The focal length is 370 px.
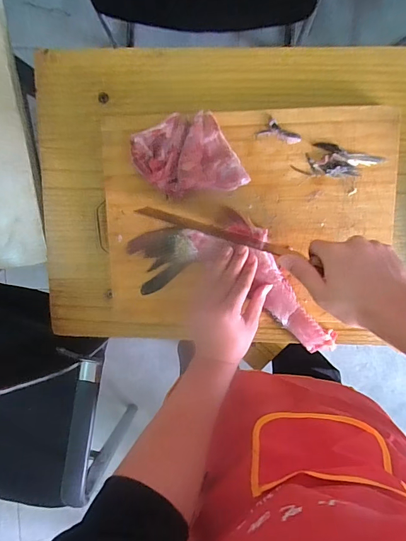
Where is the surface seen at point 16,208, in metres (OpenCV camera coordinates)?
(-0.273, -0.091, 0.538)

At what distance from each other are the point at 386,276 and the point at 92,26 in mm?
1273

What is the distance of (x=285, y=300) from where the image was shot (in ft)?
1.632

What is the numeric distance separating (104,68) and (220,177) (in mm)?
215

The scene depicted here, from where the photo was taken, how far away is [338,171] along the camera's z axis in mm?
466

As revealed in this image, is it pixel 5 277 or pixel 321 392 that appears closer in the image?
pixel 321 392

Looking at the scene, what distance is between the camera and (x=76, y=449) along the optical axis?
0.694m

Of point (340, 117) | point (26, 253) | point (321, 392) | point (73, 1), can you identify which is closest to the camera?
point (340, 117)

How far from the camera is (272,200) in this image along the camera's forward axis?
48.2 centimetres

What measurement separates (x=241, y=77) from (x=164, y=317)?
346mm

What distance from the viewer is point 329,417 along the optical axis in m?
0.529

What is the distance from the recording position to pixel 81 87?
493 mm

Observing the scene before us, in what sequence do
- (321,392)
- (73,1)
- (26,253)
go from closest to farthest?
(26,253)
(321,392)
(73,1)

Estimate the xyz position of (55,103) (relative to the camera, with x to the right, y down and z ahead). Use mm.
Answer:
(-200, -225, 497)

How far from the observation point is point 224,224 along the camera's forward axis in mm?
483

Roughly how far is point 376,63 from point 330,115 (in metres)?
0.090

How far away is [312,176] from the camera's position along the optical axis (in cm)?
47.1

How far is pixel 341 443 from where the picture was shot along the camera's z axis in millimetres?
485

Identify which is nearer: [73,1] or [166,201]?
[166,201]

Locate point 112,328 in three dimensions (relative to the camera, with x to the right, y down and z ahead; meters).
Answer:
(-0.135, 0.087, 0.548)

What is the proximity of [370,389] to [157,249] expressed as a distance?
3.595 ft

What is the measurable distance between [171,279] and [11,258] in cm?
24.4

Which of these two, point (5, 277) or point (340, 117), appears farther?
point (5, 277)
